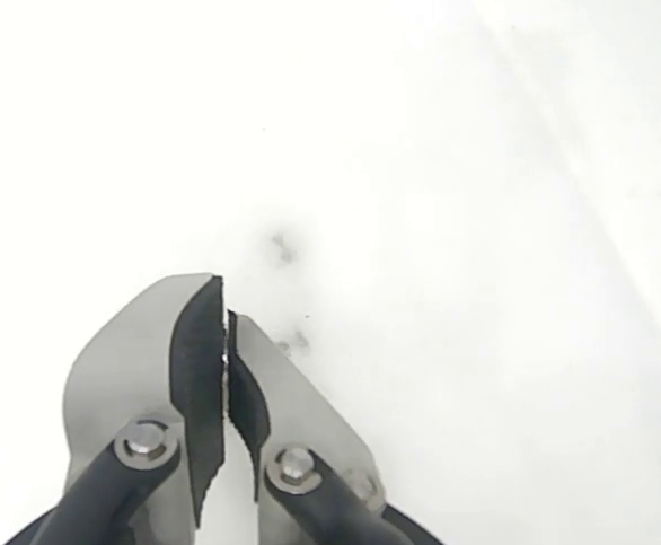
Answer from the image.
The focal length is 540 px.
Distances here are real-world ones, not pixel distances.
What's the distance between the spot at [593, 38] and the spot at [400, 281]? 3.4 in
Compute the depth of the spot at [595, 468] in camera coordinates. 5.9 in
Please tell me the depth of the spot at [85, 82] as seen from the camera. 6.3 in
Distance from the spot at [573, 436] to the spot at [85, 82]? 6.8 in
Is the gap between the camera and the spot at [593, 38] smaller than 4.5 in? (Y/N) N
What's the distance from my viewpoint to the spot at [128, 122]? 6.3 in
